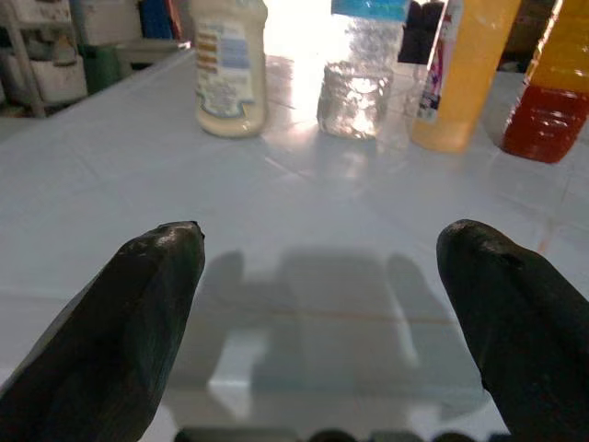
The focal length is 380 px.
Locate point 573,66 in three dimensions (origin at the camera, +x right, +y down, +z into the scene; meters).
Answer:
(0.207, -0.115, 0.279)

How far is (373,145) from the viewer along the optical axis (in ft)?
1.028

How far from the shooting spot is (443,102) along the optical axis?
0.296 m

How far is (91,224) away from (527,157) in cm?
33.5

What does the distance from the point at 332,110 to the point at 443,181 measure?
107 mm

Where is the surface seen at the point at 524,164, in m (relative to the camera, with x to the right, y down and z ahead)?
(0.189, -0.046, 0.309)

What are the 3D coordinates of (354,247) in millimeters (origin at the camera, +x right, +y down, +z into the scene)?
(29, 14, 187)

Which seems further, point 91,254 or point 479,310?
point 91,254

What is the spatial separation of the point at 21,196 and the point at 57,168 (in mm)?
37

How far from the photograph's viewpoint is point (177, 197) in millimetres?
212

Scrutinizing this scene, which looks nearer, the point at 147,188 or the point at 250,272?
the point at 250,272

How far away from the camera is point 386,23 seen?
25.8 centimetres

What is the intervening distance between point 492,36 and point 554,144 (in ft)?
0.351

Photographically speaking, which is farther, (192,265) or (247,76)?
(247,76)

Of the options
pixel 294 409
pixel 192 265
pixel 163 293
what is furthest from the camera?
pixel 294 409

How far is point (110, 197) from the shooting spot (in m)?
0.207

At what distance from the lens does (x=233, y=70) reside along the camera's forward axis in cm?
26.2

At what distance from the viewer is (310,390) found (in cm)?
12.3

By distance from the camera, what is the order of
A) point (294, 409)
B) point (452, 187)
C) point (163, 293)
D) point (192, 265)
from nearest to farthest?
point (163, 293), point (192, 265), point (294, 409), point (452, 187)

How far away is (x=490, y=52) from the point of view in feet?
0.888

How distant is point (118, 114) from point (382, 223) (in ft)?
0.829

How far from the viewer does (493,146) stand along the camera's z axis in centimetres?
34.0

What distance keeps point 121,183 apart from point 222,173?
0.197 ft
